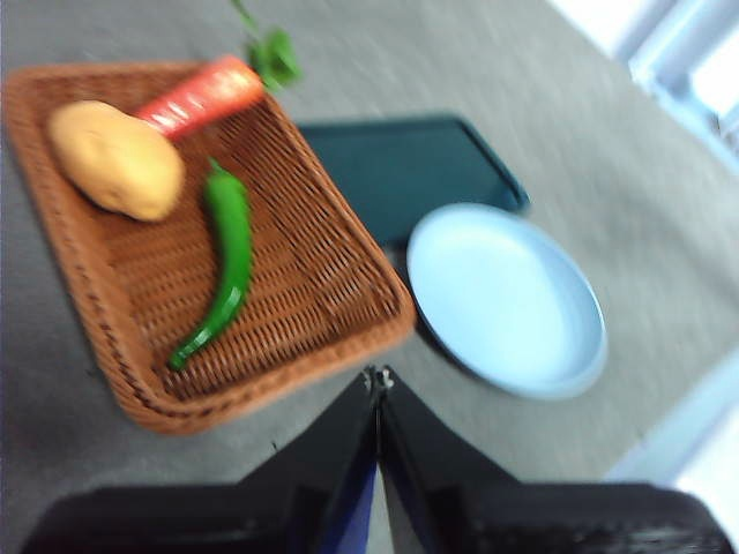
Relative to the hand, does the single yellow-brown fruit located at (117, 158) fall on the left or right?
left
Report the single yellow-brown fruit located at (117, 158)'s offset above or below the gripper's aim line in the gripper's frame. Answer in millimetres. Roughly is fine.
24 millimetres up
Along the gripper's pointing direction, would the single yellow-brown fruit located at (117, 158) lie beyond a 120 millimetres advance? True or false?
true
